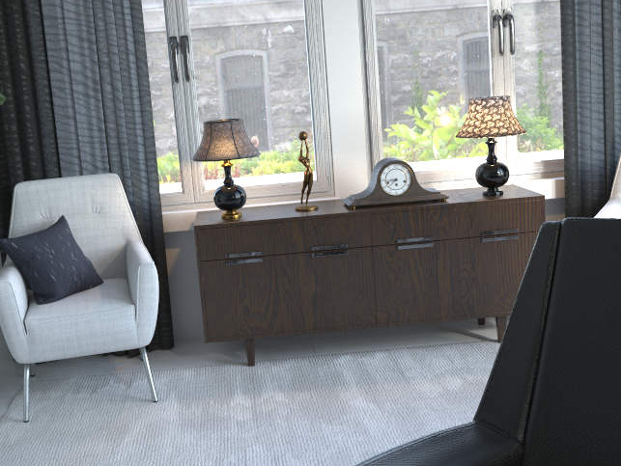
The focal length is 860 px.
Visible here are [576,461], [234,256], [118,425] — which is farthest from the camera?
[234,256]

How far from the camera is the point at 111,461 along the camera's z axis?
8.79 feet

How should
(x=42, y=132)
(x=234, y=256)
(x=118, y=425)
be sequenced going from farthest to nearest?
1. (x=42, y=132)
2. (x=234, y=256)
3. (x=118, y=425)

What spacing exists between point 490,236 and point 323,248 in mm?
671

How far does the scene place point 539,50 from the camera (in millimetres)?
3881

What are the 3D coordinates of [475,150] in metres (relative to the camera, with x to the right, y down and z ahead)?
(0.74, -0.38, 3.93)

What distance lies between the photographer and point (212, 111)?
378cm

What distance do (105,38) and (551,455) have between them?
255cm

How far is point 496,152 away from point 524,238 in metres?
0.58

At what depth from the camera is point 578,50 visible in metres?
3.76

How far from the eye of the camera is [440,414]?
2896 mm

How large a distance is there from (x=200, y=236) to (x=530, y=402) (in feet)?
6.06

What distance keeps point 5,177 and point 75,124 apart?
0.39 m

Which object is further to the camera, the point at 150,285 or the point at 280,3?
the point at 280,3

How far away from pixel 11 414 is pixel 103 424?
0.41 m

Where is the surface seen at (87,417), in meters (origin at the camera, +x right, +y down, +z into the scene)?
(-0.81, 0.67, 3.06)

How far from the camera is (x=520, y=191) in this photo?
3607 mm

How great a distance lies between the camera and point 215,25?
12.2ft

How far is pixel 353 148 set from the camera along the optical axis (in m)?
3.85

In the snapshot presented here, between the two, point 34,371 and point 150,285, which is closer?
point 150,285

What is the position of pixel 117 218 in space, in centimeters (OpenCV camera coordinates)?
(-81, -6, 353)

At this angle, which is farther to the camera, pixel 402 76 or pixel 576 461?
pixel 402 76

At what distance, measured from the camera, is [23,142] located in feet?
11.8
